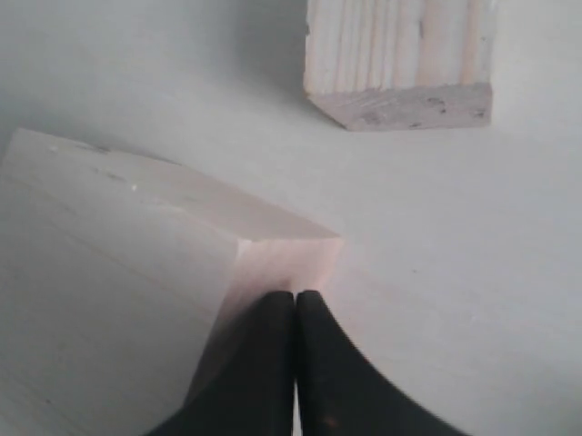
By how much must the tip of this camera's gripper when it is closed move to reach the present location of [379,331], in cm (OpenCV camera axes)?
(3.1, 1.4, 4.3)

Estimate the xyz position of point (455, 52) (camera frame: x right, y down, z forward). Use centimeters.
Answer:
(4.2, -3.7, 11.3)

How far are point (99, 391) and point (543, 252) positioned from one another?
135 mm

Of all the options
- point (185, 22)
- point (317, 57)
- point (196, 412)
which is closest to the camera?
point (196, 412)

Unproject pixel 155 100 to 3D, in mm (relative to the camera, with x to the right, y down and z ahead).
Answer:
(-63, -47, 213)

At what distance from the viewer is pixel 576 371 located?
0.139 m

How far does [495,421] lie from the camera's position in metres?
0.146

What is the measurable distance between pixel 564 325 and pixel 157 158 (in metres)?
0.173

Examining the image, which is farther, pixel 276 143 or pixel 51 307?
pixel 276 143

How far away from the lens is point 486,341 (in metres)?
0.149

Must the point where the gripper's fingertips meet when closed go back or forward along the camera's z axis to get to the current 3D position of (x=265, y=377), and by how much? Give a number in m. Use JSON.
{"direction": "back", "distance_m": 0.043}

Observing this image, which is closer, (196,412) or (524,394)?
(196,412)

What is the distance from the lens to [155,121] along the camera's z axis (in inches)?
8.34

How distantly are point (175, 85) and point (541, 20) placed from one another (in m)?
0.149

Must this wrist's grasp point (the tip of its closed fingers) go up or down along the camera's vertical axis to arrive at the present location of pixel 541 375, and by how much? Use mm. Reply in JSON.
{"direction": "down", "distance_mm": 22}

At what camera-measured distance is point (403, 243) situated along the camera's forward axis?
0.162m

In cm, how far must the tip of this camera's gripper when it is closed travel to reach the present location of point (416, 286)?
5.9

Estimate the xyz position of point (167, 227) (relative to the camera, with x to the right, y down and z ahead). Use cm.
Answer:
(-2.8, 0.6, 10.5)

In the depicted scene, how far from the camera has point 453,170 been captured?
158 millimetres

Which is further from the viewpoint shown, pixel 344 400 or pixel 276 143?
pixel 276 143

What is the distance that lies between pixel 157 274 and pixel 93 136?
0.486ft

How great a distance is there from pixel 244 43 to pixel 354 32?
3.29 inches

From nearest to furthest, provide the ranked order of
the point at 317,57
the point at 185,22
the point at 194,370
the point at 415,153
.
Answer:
the point at 194,370
the point at 317,57
the point at 415,153
the point at 185,22

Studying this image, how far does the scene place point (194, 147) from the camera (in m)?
0.202

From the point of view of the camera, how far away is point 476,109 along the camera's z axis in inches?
5.26

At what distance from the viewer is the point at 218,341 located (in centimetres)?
10.4

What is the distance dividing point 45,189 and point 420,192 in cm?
12.0
